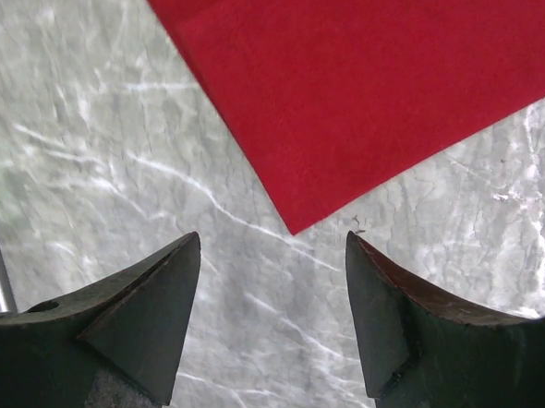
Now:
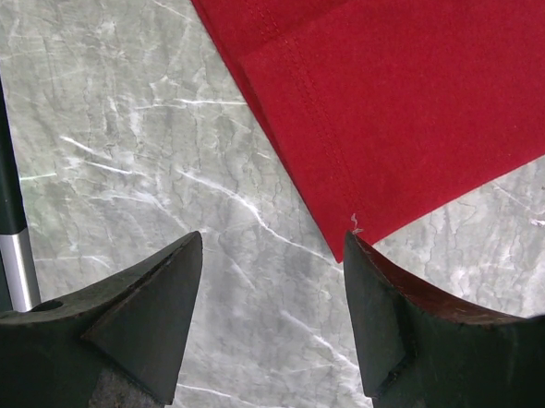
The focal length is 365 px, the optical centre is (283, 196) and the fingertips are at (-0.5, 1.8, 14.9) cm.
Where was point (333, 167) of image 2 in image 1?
[280, 137]
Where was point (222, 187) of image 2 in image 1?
[174, 171]
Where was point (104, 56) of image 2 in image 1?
[47, 44]
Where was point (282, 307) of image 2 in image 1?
[246, 290]
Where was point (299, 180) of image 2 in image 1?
[250, 152]
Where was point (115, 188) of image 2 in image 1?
[72, 175]
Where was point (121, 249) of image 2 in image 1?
[83, 235]
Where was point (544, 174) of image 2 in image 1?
[502, 146]
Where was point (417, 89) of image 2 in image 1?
[362, 54]
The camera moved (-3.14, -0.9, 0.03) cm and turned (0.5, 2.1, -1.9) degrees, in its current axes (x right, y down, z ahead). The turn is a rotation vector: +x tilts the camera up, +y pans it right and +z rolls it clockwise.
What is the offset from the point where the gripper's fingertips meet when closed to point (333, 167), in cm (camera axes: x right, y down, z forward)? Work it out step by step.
In image 1: (280, 137)
Lens distortion: small
Corrected for the turn = (280, 137) rotated by (-0.5, -2.1, 1.9) degrees = (269, 140)
Disparity in x = 269 - 333 = -64 px
Pixels from centre = 269 - 283 = -14 px
Depth = (focal length × move right - pixels from centre × move ahead) / disparity = (365 × (-3.14) - (-14) × 0.03) / (-64) = (-1146.1 - (-0.42)) / (-64) = -1145.68 / (-64) = 17.9 cm
Right of the camera = (x - centre x) × depth / focal length = (333 - 283) × 17.9 / 365 = 2.5 cm
Down from the camera = (y - centre y) × depth / focal length = (167 - 196) × 17.9 / 365 = -1.4 cm
From the fingertips = (right, down, depth) - fingertips = (2.5, -1.4, 17.9) - (-0.5, 1.8, 14.9) = (3.0, -3.2, 3.0) cm
Is that point where the fingertips would close? no
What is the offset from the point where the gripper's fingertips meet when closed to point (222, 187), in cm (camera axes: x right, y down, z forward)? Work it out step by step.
In image 1: (174, 171)
Lens distortion: small
Corrected for the turn = (174, 171) rotated by (-0.5, -2.1, 1.9) degrees = (160, 170)
Disparity in x = 160 - 222 = -62 px
Pixels from centre = 160 - 283 = -123 px
Depth = (focal length × move right - pixels from centre × move ahead) / disparity = (365 × (-3.14) - (-123) × 0.03) / (-62) = (-1146.1 - (-3.69)) / (-62) = -1142.41 / (-62) = 18.4 cm
Right of the camera = (x - centre x) × depth / focal length = (222 - 283) × 18.4 / 365 = -3.1 cm
Down from the camera = (y - centre y) × depth / focal length = (187 - 196) × 18.4 / 365 = -0.5 cm
From the fingertips = (right, down, depth) - fingertips = (-3.1, -0.5, 18.4) - (-0.5, 1.8, 14.9) = (-2.6, -2.3, 3.5) cm
Is that point where the fingertips would close? no
